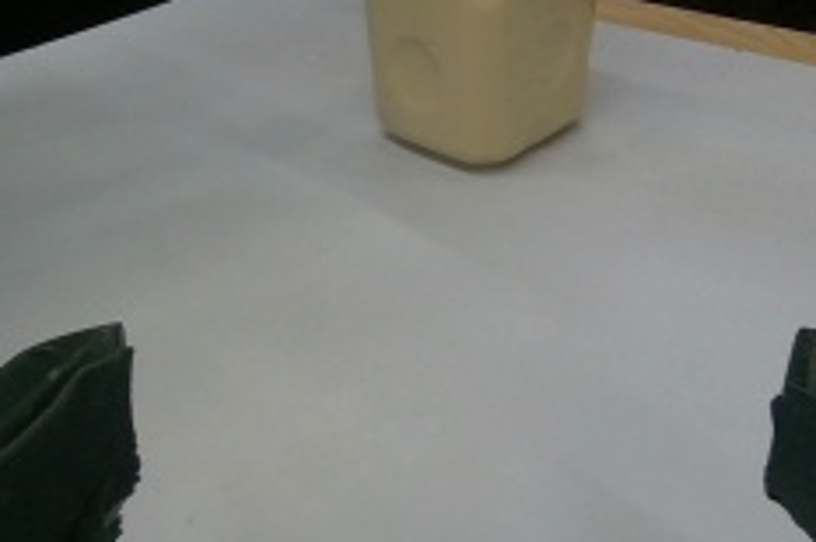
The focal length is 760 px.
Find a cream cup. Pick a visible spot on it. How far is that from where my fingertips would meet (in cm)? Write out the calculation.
Where the fingertips would meet: at (433, 383), depth ≈ 11.2 cm
Cream cup: at (481, 19), depth ≈ 29.4 cm
Ahead = object depth - fingertip depth = 29.4 - 11.2 = 18.2 cm
Right of the fingertips ≈ 3.4 cm
Down from the fingertips ≈ -12.8 cm
Distance = √(ahead² + right² + down²) = √(18.2² + 3.4² + (-12.8)²) = 22.5 cm
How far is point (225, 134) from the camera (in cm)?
39.9
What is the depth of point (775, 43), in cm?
46.7
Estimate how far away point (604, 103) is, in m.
0.38
